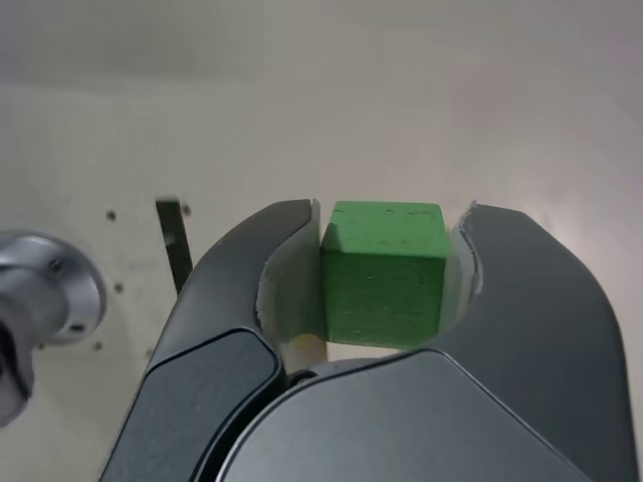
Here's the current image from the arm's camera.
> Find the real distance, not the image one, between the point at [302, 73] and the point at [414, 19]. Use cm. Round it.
distance from the point at [302, 73] to the point at [414, 19] is roughly 8 cm
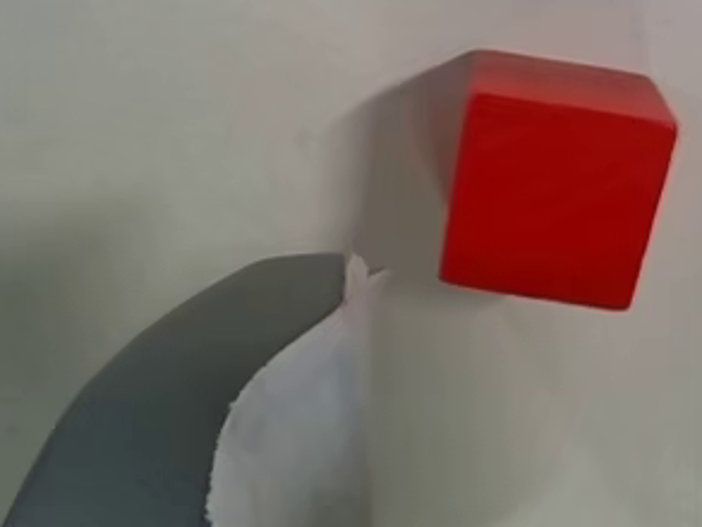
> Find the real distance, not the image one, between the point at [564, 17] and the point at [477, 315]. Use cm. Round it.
distance from the point at [564, 17] to the point at [477, 315] is roughly 8 cm
